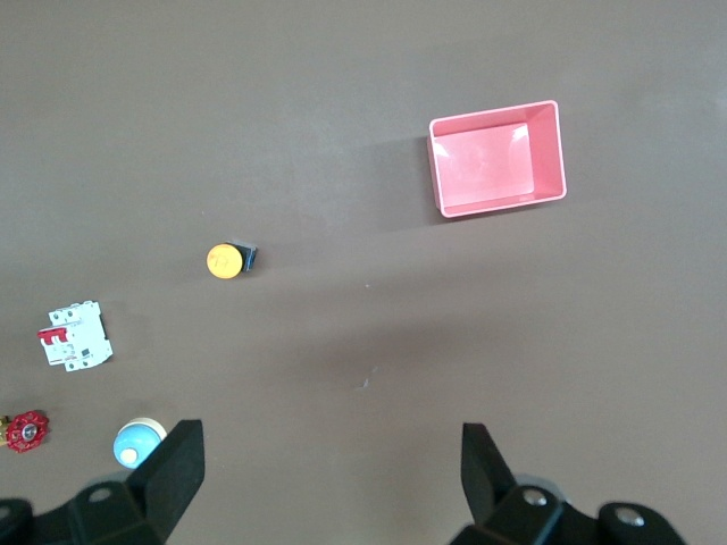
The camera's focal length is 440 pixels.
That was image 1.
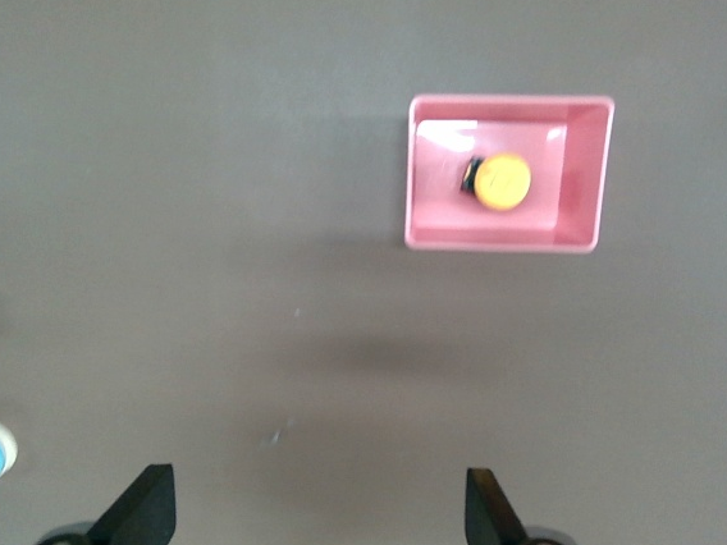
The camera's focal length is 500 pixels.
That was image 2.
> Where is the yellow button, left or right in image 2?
Right
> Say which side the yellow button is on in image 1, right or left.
Left
